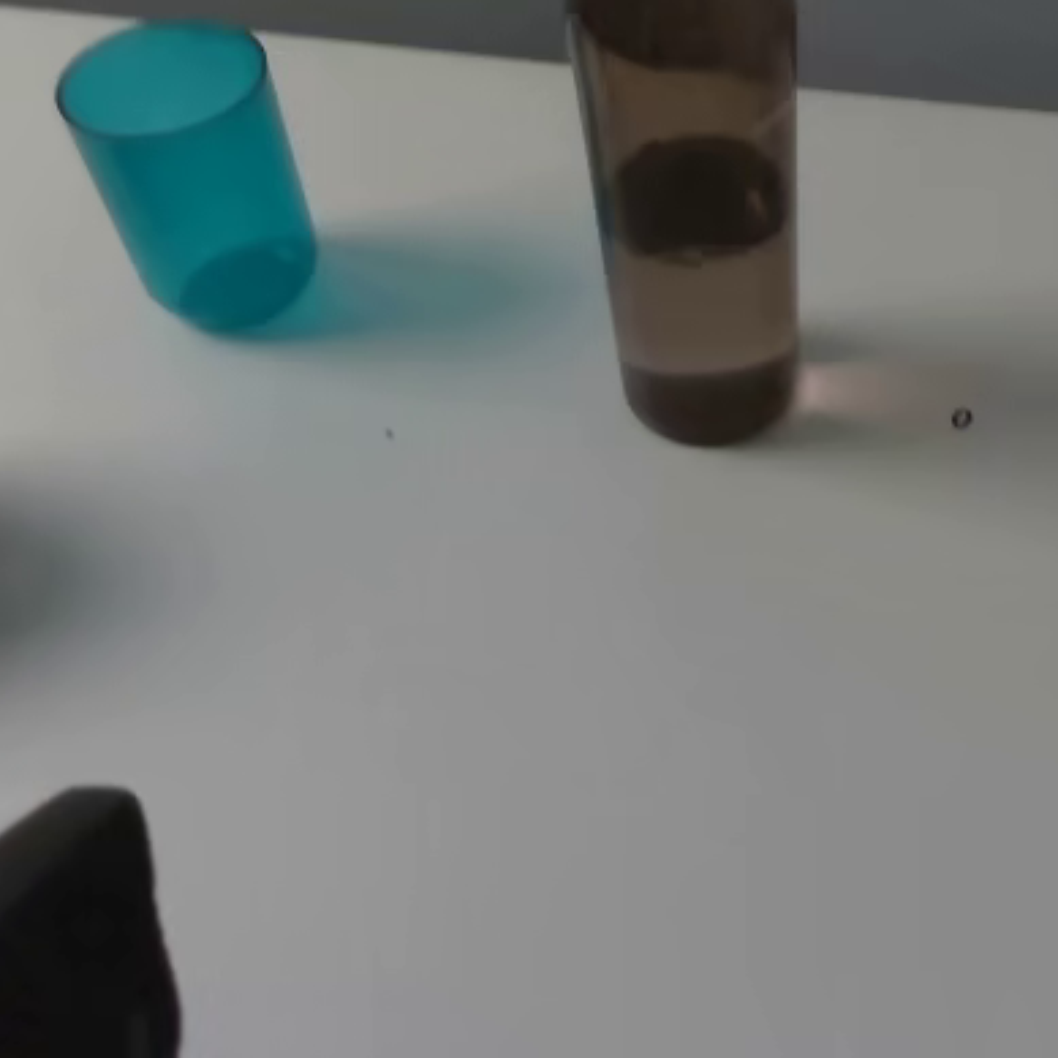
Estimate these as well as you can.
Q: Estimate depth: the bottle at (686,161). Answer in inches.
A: 17.1in
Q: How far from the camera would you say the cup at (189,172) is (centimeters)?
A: 51.6cm
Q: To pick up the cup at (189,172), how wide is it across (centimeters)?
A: 6.0cm
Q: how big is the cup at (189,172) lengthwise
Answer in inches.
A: 4.1in
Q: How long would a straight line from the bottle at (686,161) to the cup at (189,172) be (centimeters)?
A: 17.7cm
